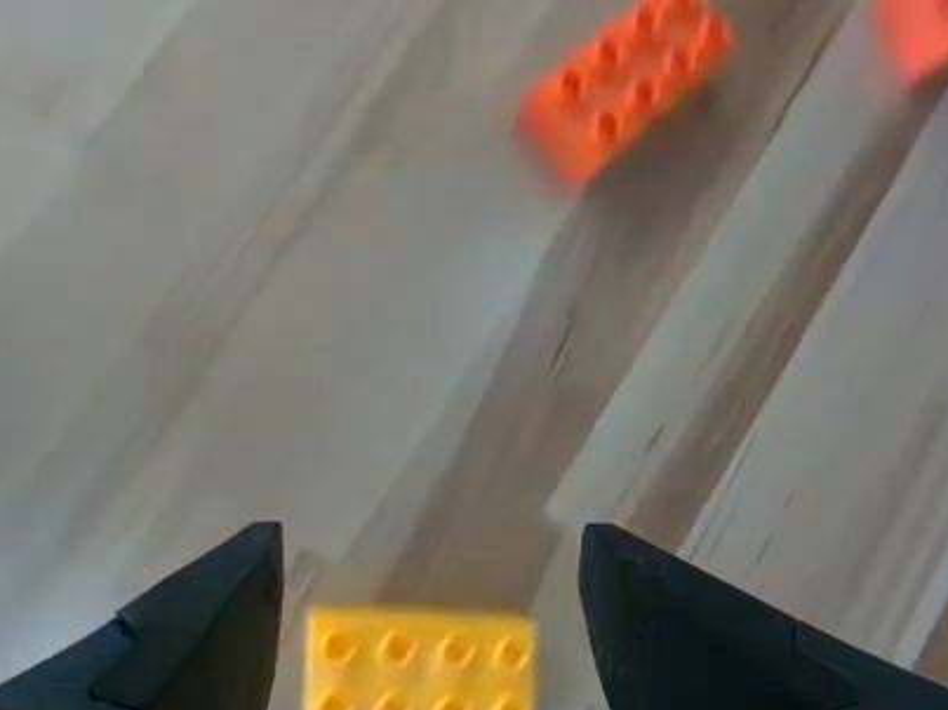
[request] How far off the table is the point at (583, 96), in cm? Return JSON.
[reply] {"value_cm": 2.0}
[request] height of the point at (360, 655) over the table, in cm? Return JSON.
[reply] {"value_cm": 2.1}
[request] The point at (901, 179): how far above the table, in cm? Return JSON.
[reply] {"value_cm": 0.0}
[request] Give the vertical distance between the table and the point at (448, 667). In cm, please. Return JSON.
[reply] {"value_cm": 2.3}
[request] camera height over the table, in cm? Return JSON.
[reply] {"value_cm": 23.0}
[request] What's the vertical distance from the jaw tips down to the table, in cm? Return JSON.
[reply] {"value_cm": 12.1}
